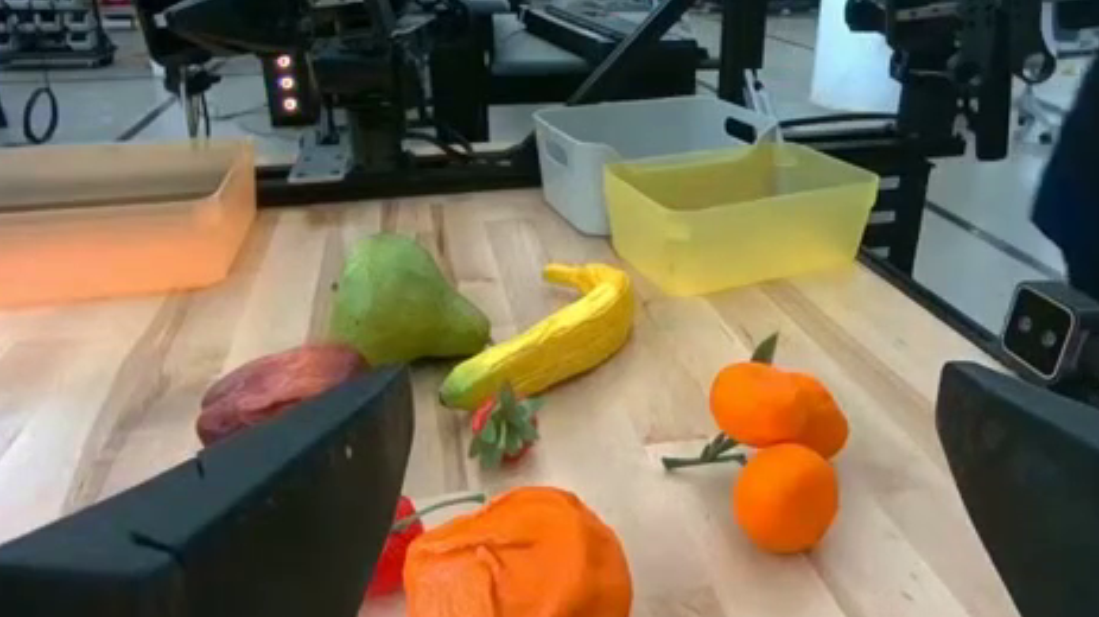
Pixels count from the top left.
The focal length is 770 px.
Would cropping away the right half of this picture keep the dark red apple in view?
yes
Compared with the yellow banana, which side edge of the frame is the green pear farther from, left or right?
right
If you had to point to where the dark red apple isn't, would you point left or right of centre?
right
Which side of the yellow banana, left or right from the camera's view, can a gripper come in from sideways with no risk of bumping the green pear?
right
